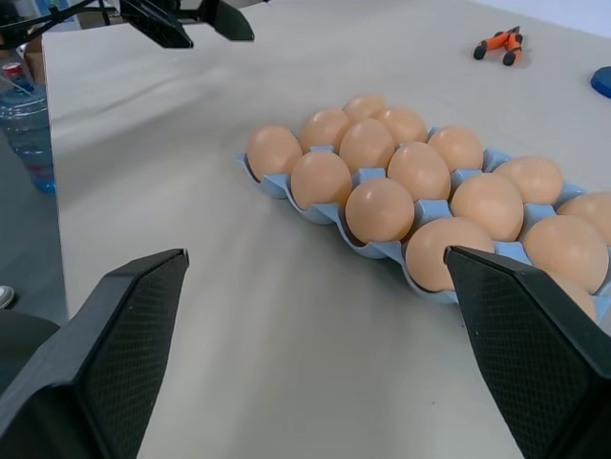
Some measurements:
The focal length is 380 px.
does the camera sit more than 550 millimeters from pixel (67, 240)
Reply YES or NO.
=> NO
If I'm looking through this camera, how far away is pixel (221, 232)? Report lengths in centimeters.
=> approximately 26.4 centimeters
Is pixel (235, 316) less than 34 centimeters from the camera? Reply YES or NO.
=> YES
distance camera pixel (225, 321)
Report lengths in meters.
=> approximately 0.211 meters
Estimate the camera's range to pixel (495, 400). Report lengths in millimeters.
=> approximately 79 millimeters
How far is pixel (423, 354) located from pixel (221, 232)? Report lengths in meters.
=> approximately 0.151 meters
